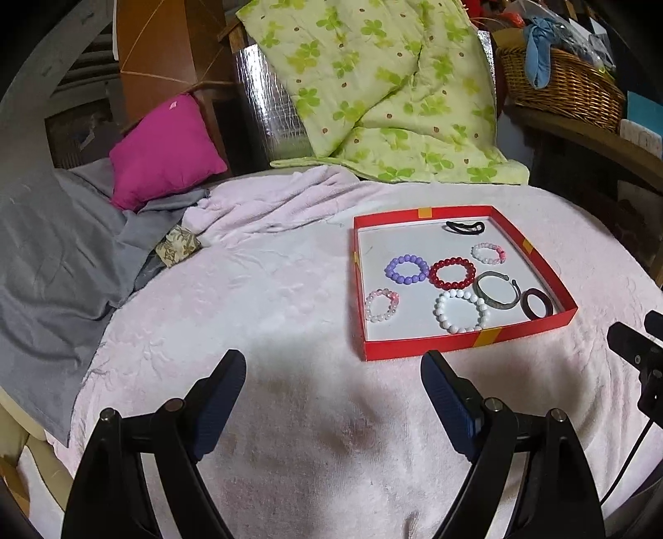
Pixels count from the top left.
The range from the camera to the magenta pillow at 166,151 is 55.9cm.
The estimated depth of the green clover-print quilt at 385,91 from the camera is 67.1cm.
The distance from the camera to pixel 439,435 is 17.3cm.
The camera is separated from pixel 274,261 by 41.8cm.
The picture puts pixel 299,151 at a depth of 90.0cm.
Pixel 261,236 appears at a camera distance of 52.6cm.
